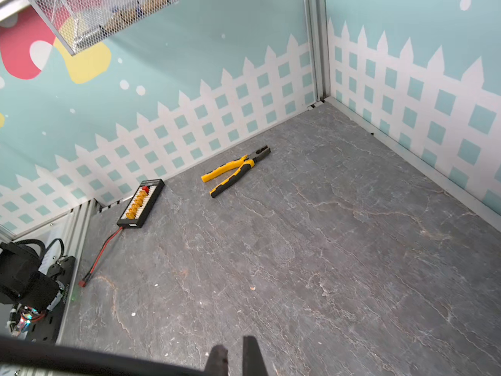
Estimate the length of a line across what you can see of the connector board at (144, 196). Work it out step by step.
Real size ≈ 14.2 cm
Edges: (127, 227), (155, 179)
Apparent size = √((155 - 127)² + (227 - 179)²) = 56 px
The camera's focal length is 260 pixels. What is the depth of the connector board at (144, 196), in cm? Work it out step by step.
Distance = focal length · real size / apparent size = 260 · 14.2 / 56 = 65.9 cm
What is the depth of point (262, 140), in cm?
65.3
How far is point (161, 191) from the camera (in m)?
0.666
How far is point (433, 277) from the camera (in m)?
0.333
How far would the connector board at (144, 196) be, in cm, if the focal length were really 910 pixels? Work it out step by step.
Distance = focal length · real size / apparent size = 910 · 14.2 / 56 = 230.8 cm
